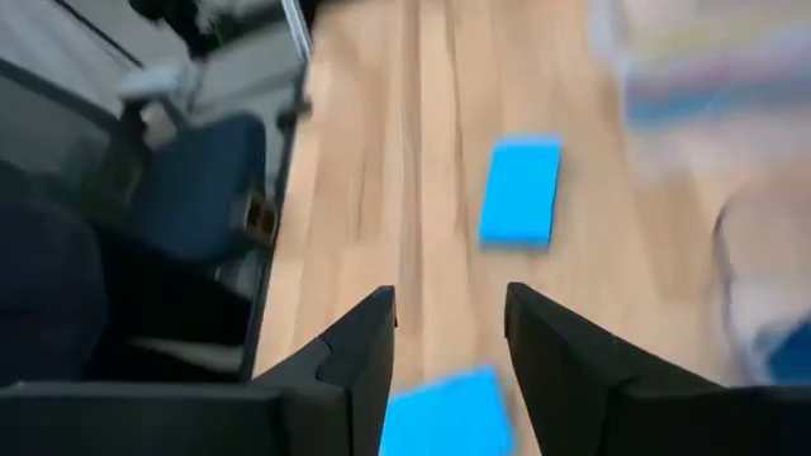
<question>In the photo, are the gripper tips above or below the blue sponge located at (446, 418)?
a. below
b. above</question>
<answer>b</answer>
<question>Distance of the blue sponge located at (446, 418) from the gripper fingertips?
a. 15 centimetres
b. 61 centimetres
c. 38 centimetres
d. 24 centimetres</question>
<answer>d</answer>
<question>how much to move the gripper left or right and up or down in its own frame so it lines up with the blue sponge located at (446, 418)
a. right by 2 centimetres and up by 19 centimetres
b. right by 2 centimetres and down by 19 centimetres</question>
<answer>b</answer>
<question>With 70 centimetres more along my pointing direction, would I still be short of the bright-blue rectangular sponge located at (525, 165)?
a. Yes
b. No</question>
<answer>b</answer>
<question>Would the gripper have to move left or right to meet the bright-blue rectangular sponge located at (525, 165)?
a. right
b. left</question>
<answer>a</answer>
